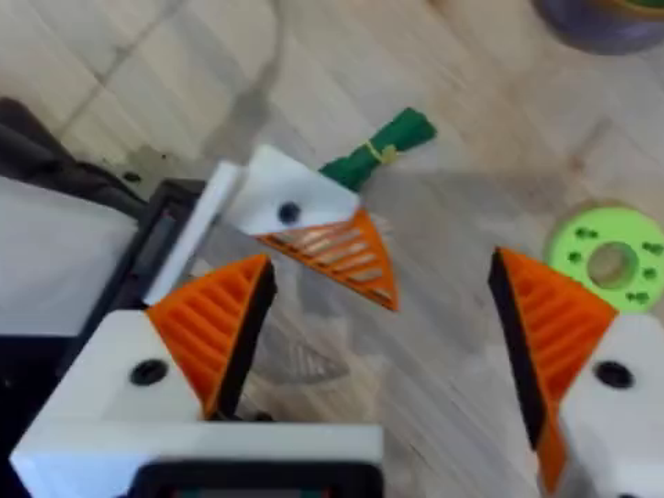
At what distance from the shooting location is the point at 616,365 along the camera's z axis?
4.27 inches

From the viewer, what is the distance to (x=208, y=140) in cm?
41.0

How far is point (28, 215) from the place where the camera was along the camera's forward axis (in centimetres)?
18.5

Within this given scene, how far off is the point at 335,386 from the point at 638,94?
33.2cm

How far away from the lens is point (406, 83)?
0.39m

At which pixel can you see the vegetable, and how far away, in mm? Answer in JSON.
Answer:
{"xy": [381, 147], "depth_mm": 376}

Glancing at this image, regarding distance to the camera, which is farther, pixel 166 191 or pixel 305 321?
pixel 305 321

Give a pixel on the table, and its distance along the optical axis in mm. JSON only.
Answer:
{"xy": [472, 165], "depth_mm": 389}

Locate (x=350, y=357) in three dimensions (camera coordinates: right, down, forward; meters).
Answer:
(0.016, 0.091, 0.424)

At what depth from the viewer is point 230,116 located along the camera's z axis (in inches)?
15.94

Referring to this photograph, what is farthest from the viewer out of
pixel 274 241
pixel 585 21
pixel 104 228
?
pixel 585 21

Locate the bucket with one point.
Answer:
(637, 17)

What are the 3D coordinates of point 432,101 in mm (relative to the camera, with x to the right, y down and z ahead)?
(77, -114, 385)

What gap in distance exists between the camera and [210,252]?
1.387 feet

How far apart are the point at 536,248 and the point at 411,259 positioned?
0.10m

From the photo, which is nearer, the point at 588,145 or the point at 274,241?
the point at 274,241

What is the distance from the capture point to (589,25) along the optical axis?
316mm

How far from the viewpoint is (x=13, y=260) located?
0.612 ft

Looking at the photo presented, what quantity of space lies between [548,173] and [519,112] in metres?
0.05

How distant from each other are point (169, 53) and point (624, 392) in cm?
39.9
